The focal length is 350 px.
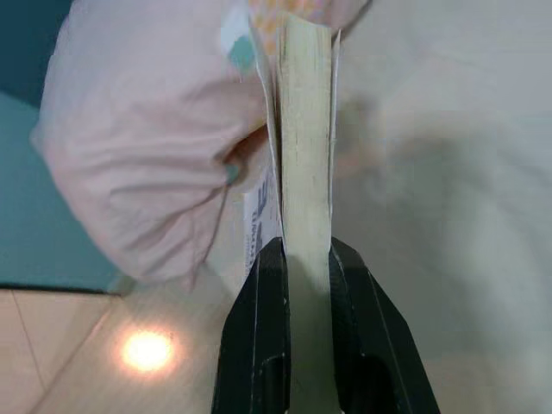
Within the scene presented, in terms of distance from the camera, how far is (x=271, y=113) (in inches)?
4.43

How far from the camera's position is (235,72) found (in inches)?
10.78

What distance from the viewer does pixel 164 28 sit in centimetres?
30.1

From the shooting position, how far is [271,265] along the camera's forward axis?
0.09 m

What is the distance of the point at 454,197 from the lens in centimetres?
24.4

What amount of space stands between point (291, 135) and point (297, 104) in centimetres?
1.0

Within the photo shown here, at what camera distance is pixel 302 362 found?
8.3 cm

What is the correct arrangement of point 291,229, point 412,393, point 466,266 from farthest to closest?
1. point 466,266
2. point 291,229
3. point 412,393

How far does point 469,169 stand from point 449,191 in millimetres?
21

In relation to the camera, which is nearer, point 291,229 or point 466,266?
point 291,229

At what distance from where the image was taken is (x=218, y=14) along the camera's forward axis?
0.28 meters

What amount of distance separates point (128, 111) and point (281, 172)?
10.03 inches

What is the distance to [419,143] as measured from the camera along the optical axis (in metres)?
0.28

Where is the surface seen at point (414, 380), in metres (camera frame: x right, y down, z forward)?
(0.025, 0.032, 0.062)

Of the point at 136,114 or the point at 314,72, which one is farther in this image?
the point at 136,114

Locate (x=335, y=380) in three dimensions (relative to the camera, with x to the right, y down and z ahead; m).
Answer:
(0.014, 0.041, 0.080)

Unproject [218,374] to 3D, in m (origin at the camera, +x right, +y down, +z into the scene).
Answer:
(-0.010, 0.031, 0.063)

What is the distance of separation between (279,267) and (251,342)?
0.02 metres

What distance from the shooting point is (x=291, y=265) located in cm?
9.1

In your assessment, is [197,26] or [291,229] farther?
[197,26]

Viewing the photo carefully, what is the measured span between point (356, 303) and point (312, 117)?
5.7 cm

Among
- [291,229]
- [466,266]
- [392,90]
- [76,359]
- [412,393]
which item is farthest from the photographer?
[76,359]

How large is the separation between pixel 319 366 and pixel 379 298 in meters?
0.02
